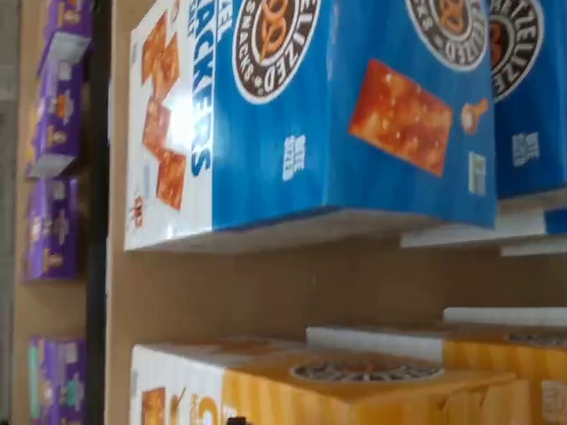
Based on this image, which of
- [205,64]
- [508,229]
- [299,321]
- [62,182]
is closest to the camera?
[205,64]

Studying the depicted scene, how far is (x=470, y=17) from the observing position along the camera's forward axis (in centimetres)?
18.0

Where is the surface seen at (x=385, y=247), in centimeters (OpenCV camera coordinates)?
(7.7, 2.1, 43.5)

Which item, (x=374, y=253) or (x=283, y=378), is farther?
(x=374, y=253)

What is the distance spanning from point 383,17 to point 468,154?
1.99 inches

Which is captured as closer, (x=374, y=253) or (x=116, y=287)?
(x=116, y=287)

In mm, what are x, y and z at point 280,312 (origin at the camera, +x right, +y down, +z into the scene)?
(-7, 63, 374)

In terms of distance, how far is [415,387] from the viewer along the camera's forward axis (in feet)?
0.49

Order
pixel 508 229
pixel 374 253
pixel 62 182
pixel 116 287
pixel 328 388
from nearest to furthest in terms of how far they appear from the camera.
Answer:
1. pixel 328 388
2. pixel 116 287
3. pixel 508 229
4. pixel 374 253
5. pixel 62 182

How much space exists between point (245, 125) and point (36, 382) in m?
0.76

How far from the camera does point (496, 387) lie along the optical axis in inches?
6.23

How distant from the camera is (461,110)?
0.17 meters

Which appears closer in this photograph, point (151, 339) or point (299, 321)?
point (151, 339)

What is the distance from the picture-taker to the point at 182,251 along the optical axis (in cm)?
32.4

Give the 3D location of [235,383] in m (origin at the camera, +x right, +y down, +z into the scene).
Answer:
(-0.021, 0.060, 0.197)

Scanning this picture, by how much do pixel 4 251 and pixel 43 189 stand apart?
0.28 m

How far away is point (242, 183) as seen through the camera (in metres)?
0.19

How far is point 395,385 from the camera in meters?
0.15

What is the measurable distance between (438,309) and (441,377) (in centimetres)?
30.7

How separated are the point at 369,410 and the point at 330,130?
0.246ft

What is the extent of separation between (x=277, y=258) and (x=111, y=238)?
11.4cm

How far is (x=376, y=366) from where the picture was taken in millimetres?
190

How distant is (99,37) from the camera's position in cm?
38.0
